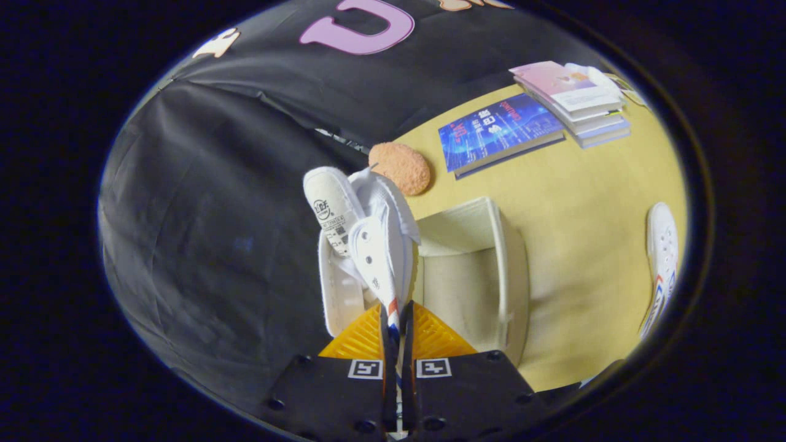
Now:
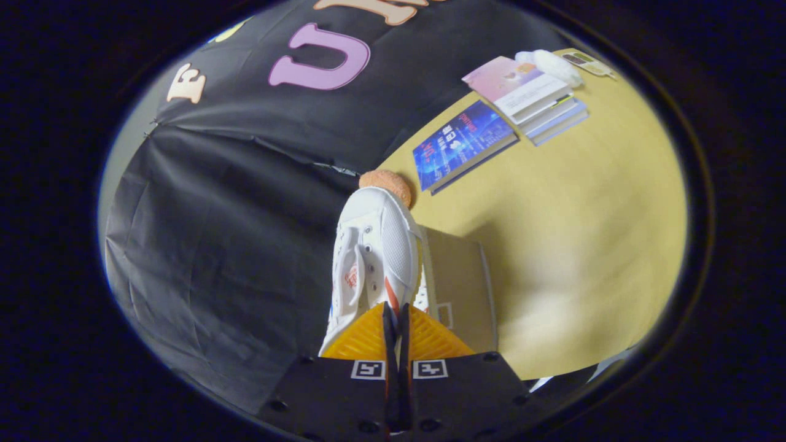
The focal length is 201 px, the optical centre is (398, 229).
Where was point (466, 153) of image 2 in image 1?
[509, 139]
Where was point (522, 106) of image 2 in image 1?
[579, 106]
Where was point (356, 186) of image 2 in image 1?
[364, 160]
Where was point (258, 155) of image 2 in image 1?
[261, 112]
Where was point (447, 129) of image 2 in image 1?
[484, 113]
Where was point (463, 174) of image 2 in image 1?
[502, 161]
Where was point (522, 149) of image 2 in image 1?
[569, 148]
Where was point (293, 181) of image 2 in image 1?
[292, 144]
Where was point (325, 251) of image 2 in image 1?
[312, 227]
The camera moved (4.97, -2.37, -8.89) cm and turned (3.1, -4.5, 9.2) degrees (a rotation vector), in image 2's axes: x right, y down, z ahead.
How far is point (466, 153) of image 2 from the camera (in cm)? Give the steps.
In image 1: (509, 139)
Lens distortion: too large to triangulate
Depth ≈ 37.9 cm
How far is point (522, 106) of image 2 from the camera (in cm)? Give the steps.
In image 1: (579, 106)
Lens distortion: too large to triangulate
Depth ≈ 21.9 cm
